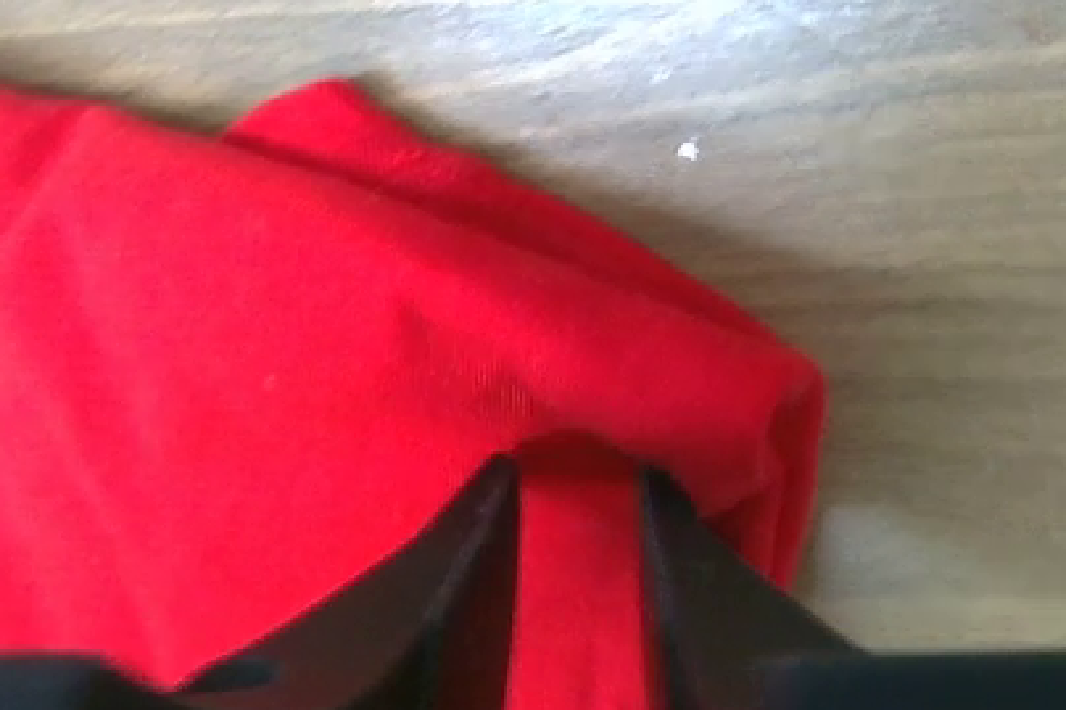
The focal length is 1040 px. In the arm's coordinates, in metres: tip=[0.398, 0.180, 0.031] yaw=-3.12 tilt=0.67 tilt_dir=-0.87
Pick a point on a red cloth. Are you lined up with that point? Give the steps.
Red cloth: pixel (117, 384)
Going straight down, the gripper lands at: (581, 466)
Offset right in the picture ~ -0.085 m
Offset up in the picture ~ 0.002 m
Picture right, in the arm's axes = (cos(yaw), sin(yaw)) = (cos(-3.12), sin(-3.12)) = (-1.000, -0.022)
Picture up, in the arm's axes = (-sin(yaw), cos(yaw)) = (0.022, -1.000)
Move = offset right * picture right + offset up * picture up = -0.085 * (-1.000, -0.022) + 0.002 * (0.022, -1.000) = (0.085, 0.000) m
New position = tip + move = (0.398, 0.180) + (0.085, 0.000) = (0.483, 0.180) m
Distance to move = sqrt(0.085**2 + 0.000**2) = 0.085 m
Lined up (within 0.02 m)? 0.085 >= 0.02, so no
